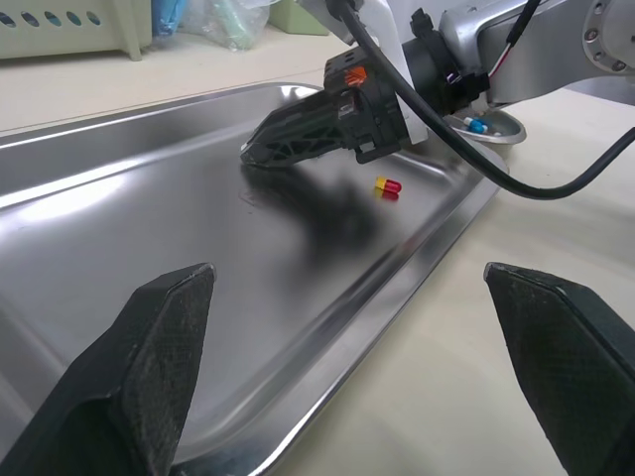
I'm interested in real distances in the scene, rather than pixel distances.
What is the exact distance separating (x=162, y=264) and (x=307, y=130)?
10.6 centimetres

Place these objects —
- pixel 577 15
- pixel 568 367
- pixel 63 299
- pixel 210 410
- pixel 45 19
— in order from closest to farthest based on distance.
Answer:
pixel 568 367
pixel 210 410
pixel 63 299
pixel 577 15
pixel 45 19

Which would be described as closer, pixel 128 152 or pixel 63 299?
pixel 63 299

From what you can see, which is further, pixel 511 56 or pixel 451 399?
pixel 511 56

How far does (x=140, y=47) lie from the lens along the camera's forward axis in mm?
410

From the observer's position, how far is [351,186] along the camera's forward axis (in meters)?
0.26

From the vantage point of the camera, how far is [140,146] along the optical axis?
0.788ft

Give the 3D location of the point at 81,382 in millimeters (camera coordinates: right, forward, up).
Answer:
(-35, 57, -21)

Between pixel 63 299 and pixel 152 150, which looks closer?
pixel 63 299

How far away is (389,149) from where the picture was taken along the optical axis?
0.735ft

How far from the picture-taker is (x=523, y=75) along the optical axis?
199mm

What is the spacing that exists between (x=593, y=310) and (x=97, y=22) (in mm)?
450

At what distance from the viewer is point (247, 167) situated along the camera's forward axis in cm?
25.6

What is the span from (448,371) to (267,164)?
16.1 centimetres

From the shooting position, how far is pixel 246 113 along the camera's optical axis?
0.997 ft

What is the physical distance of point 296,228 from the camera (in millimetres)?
211

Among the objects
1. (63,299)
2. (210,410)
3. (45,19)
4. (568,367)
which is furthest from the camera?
(45,19)

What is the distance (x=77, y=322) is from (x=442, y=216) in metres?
0.19

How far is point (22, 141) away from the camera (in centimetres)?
19.2

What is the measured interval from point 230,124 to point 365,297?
0.18 meters

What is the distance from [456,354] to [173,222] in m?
0.15

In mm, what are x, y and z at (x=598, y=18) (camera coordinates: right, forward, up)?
(127, 177, 100)

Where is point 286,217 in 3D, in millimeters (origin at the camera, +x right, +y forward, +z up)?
(-18, 217, 11)
